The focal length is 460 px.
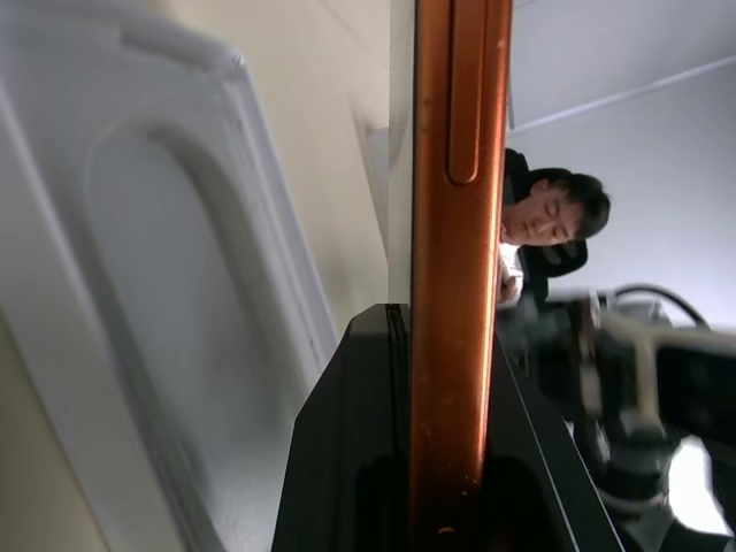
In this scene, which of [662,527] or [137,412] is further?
[662,527]

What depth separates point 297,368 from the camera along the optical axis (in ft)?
0.583

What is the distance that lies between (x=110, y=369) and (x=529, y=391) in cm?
8.6

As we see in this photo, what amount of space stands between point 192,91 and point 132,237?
7.0 cm

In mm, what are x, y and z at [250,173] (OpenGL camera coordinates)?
(-47, 42, -181)

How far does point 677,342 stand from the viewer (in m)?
0.194

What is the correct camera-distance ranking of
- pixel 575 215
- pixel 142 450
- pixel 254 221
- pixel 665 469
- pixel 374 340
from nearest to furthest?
pixel 374 340 < pixel 142 450 < pixel 254 221 < pixel 665 469 < pixel 575 215

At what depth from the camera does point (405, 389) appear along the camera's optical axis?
6.7 centimetres

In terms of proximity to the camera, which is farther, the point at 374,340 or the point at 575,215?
the point at 575,215

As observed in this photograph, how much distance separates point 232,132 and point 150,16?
0.149 ft

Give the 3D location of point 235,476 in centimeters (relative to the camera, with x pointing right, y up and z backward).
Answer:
(-3.7, -5.6, -12.6)

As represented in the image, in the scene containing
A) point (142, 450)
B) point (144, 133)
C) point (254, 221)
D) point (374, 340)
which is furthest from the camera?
point (254, 221)

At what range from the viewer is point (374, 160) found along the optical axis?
36.6cm

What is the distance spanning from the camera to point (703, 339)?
0.186 meters

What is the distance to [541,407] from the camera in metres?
0.068

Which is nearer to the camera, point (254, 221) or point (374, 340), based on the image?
point (374, 340)

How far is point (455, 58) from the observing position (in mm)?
53

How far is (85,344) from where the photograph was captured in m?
0.095

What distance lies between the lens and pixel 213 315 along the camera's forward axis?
0.140 metres

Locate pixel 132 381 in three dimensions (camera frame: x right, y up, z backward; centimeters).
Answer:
(-5.4, -2.4, -10.2)

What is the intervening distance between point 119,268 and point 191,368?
3.3 cm

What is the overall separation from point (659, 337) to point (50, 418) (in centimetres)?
22.6

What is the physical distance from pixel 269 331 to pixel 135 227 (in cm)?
6.4
